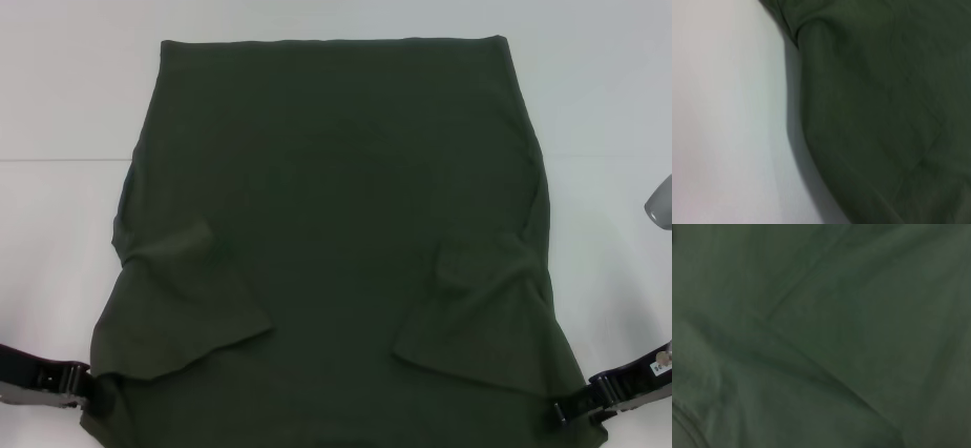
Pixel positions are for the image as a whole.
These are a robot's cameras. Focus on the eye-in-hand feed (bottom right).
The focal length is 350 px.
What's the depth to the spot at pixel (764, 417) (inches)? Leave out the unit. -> 9.8
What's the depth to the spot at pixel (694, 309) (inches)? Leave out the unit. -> 11.6
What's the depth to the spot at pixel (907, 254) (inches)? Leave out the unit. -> 8.9
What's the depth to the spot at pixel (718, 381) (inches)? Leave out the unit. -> 10.6
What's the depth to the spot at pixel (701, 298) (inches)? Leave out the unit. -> 11.6
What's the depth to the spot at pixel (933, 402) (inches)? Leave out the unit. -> 8.0
